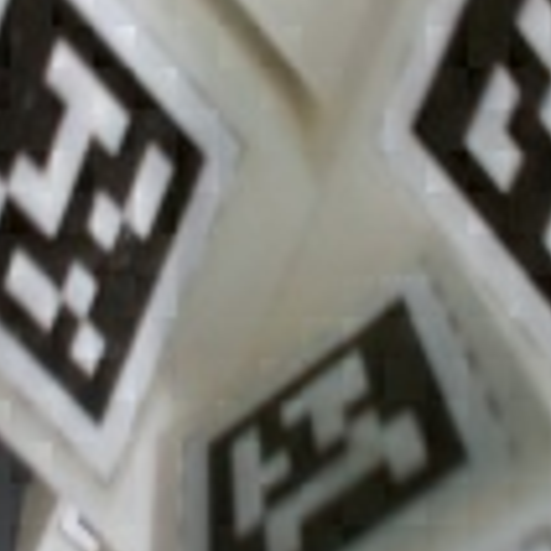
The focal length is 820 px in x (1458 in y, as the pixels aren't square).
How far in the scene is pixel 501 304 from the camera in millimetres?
88

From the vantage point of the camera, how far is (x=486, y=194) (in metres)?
0.085

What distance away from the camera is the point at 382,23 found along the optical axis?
83 mm

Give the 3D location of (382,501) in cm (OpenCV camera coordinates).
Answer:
(0.8, 0.9, 6.1)

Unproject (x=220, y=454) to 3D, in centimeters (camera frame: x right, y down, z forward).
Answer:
(-0.5, 1.0, 7.7)

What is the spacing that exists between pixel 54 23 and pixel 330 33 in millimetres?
29

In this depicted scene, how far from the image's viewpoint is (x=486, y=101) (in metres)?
0.083

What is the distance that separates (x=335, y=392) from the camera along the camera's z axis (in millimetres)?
75

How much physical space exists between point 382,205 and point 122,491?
33 millimetres

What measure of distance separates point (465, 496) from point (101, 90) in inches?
1.65

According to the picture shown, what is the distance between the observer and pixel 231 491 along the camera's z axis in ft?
0.238

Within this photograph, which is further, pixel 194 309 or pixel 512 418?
pixel 194 309

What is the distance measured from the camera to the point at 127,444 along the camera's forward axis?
0.087 meters

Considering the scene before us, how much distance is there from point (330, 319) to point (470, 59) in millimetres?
20

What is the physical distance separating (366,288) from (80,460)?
0.032 metres

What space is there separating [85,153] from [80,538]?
0.329 ft

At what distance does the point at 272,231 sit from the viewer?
0.276 feet

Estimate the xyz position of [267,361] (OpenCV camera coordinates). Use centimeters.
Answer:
(-0.1, 0.5, 8.7)

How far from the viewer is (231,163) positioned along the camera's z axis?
82 millimetres

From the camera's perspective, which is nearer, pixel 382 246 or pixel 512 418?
pixel 512 418

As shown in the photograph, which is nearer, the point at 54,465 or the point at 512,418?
the point at 512,418
